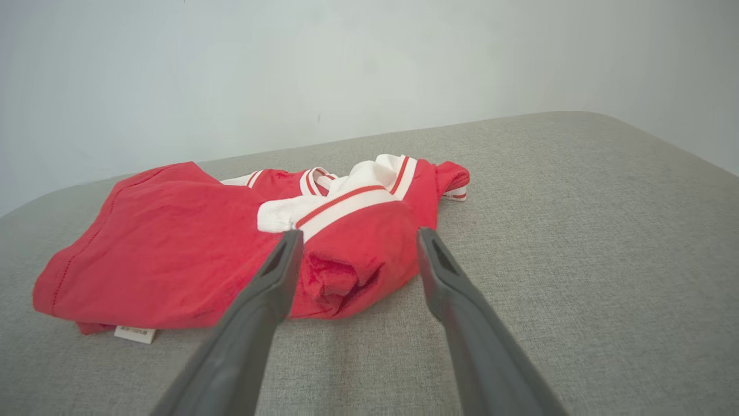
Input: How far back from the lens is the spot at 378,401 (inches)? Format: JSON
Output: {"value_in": 5.8}
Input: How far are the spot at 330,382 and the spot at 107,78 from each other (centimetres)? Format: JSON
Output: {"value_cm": 78.4}
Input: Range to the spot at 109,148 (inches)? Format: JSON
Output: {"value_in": 25.6}
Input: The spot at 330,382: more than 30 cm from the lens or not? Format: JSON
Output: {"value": false}
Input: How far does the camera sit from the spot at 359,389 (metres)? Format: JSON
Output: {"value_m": 0.154}
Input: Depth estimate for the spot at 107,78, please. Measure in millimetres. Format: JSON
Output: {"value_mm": 568}
